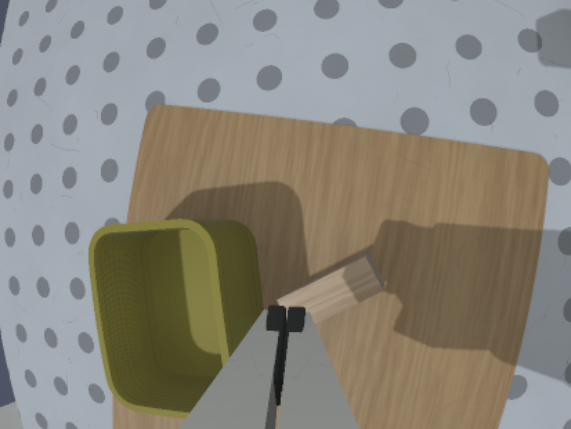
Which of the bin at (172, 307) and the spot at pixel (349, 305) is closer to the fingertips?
spot at pixel (349, 305)

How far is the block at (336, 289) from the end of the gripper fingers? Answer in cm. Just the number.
4.6

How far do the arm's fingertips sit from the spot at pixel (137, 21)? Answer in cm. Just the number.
21.6

